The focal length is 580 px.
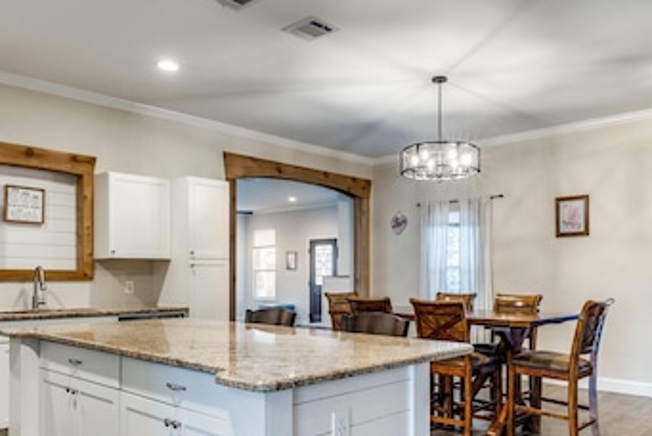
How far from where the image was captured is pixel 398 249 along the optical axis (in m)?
7.50

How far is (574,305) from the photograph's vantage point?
5.91m

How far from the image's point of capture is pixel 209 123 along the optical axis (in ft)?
19.8

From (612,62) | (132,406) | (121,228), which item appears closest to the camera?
(132,406)

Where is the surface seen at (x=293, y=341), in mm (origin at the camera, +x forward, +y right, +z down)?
(2541, -142, 549)

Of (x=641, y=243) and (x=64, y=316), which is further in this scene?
(x=641, y=243)

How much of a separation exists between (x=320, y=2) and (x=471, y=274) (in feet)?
13.4

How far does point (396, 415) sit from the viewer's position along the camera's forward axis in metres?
2.05

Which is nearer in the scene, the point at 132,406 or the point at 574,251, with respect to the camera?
the point at 132,406

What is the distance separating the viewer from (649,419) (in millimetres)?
4499

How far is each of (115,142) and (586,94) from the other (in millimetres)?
4147

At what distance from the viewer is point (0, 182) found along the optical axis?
15.6 ft

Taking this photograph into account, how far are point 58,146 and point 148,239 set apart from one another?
1047 millimetres

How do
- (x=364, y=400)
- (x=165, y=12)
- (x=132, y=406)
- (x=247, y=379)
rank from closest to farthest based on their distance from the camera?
(x=247, y=379) → (x=364, y=400) → (x=132, y=406) → (x=165, y=12)

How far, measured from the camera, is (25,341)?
2.98m

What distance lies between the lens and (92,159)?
5.21 meters

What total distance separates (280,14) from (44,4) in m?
1.35

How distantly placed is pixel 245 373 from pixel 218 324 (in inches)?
68.3

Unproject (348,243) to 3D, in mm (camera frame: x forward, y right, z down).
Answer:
(8029, 321, 376)

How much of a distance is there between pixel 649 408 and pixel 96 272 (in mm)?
5003

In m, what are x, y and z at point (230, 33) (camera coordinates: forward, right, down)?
(3.94, -0.61, -1.17)

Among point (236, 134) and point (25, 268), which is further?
point (236, 134)

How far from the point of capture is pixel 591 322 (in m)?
3.89
